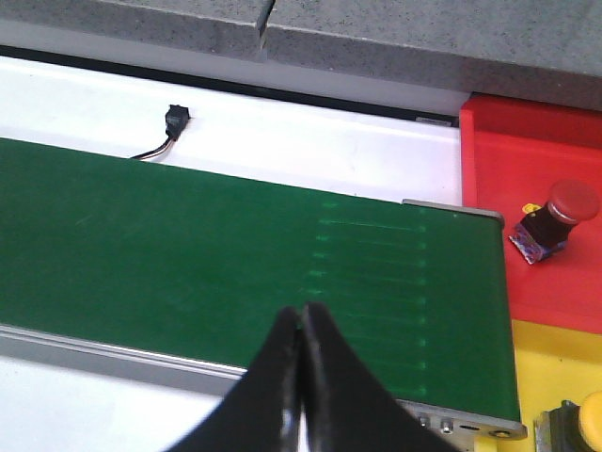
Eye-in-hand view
Turn the image a quarter turn counterclockwise. Which of the red button @ (x=576, y=200) or the yellow button @ (x=590, y=411) would then be further right?
the yellow button
If a tool sits on the left side of the yellow button @ (x=590, y=411) in the camera's view and pushes it sideways, will the yellow button @ (x=590, y=411) move away from the gripper?
yes
Turn the image a quarter turn anticlockwise: which of the yellow button @ (x=590, y=411) or the red button @ (x=576, y=200) is then nearer the left-hand edge?
the red button
Would a small rightward shift of the gripper, as seen by the wrist camera, take it away from or toward the red button @ (x=576, y=200)?
toward
